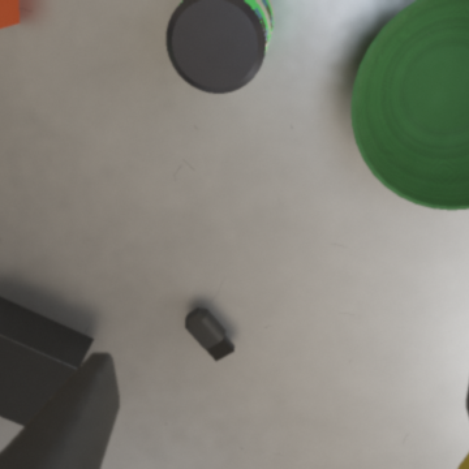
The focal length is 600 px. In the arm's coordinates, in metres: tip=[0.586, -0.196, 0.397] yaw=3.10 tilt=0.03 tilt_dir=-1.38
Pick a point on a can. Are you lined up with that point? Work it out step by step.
Can: pixel (219, 42)
Where the gripper would land: (296, 51)
Error right in the picture ~ -0.040 m
Error up in the picture ~ 0.025 m
Picture right, in the arm's axes = (cos(yaw), sin(yaw)) = (cos(3.10), sin(3.10)) = (-0.999, 0.042)
Picture up, in the arm's axes = (-sin(yaw), cos(yaw)) = (-0.042, -0.999)
Move = error right * picture right + error up * picture up = -0.040 * (-0.999, 0.042) + 0.025 * (-0.042, -0.999) = (0.039, -0.027) m
New position = tip + move = (0.586, -0.196) + (0.039, -0.027) = (0.625, -0.223) m
Distance to move = sqrt(0.039**2 + (-0.027)**2) = 0.047 m
Lined up (within 0.02 m)? 0.047 >= 0.02, so no
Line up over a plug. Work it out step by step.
Plug: pixel (209, 332)
Where the gripper would land: (296, 51)
Error right in the picture ~ -0.075 m
Error up in the picture ~ -0.240 m
Picture right, in the arm's axes = (cos(yaw), sin(yaw)) = (cos(3.10), sin(3.10)) = (-0.999, 0.042)
Picture up, in the arm's axes = (-sin(yaw), cos(yaw)) = (-0.042, -0.999)
Move = error right * picture right + error up * picture up = -0.075 * (-0.999, 0.042) + (-0.240) * (-0.042, -0.999) = (0.085, 0.237) m
New position = tip + move = (0.586, -0.196) + (0.085, 0.237) = (0.671, 0.041) m
Distance to move = sqrt(0.085**2 + 0.237**2) = 0.252 m
Lined up before moving (within 0.02 m)? 0.252 >= 0.02, so no
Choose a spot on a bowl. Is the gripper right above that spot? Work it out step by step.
Bowl: pixel (467, 99)
Where the gripper would land: (296, 51)
Error right in the picture ~ 0.130 m
Error up in the picture ~ -0.035 m
Picture right, in the arm's axes = (cos(yaw), sin(yaw)) = (cos(3.10), sin(3.10)) = (-0.999, 0.042)
Picture up, in the arm's axes = (-sin(yaw), cos(yaw)) = (-0.042, -0.999)
Move = error right * picture right + error up * picture up = 0.130 * (-0.999, 0.042) + (-0.035) * (-0.042, -0.999) = (-0.128, 0.040) m
New position = tip + move = (0.586, -0.196) + (-0.128, 0.040) = (0.458, -0.156) m
Distance to move = sqrt((-0.128)**2 + 0.040**2) = 0.134 m
Lined up (within 0.02 m)? 0.134 >= 0.02, so no
